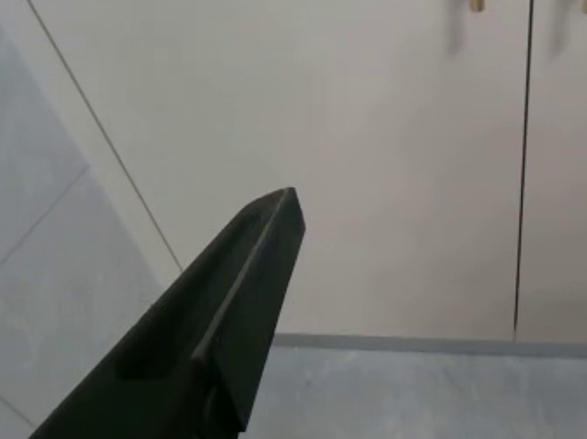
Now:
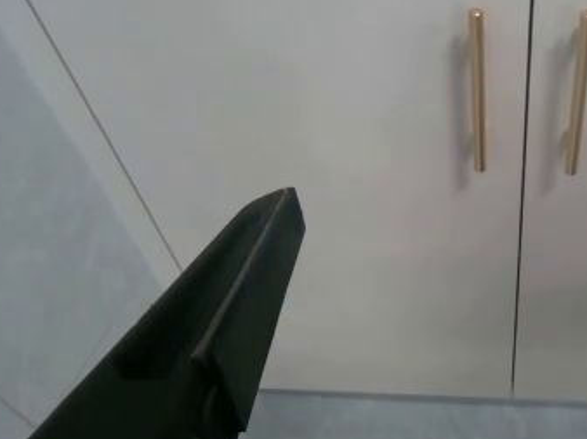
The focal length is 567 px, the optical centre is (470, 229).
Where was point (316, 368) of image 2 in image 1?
[296, 318]
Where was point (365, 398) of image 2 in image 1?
[350, 349]
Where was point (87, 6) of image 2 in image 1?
out of view
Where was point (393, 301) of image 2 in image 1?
[379, 230]
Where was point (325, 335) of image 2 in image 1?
[304, 277]
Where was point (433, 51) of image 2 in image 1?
out of view
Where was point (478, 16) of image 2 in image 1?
out of view
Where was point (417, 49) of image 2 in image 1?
out of view
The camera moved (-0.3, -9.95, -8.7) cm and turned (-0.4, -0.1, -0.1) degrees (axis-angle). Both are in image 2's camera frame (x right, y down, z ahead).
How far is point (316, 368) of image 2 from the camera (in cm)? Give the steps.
Match in image 1: (296, 318)
Lens distortion: small
With the camera's turn undone = (296, 318) rotated by (0.4, 0.1, 0.1) degrees = (297, 314)
Parallax in y = 314 − 368 = -54 px
Pixels from centre = 314 − 229 = 85 px
Depth = (focal length × move down − pixels from centre × move ahead) ÷ parallax = (567 × (-9.95) − 85 × (-8.7)) ÷ (-54) = (-5641.65 − (-739.5)) ÷ (-54) = -4902.15 ÷ (-54) = 90.8 cm
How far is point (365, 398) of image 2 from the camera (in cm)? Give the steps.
Match in image 1: (350, 349)
Lens distortion: small
With the camera's turn undone = (350, 349) rotated by (0.4, 0.1, 0.1) degrees = (351, 345)
Parallax in y = 345 − 398 = -53 px
Pixels from centre = 345 − 229 = 116 px
Depth = (focal length × move down − pixels from centre × move ahead) ÷ parallax = (567 × (-9.95) − 116 × (-8.7)) ÷ (-53) = (-5641.65 − (-1009.2)) ÷ (-53) = -4632.45 ÷ (-53) = 87.4 cm
